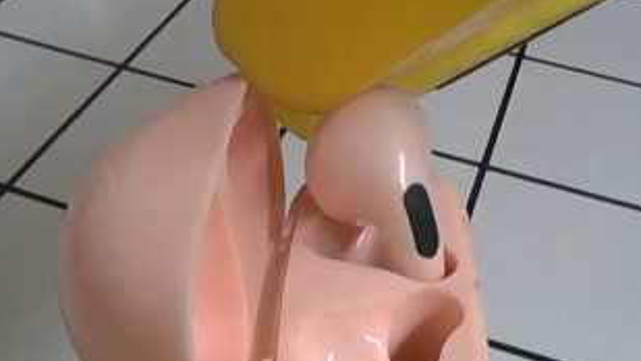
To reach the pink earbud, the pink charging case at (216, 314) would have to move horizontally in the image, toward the right.
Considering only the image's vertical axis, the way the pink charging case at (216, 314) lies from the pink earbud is down.
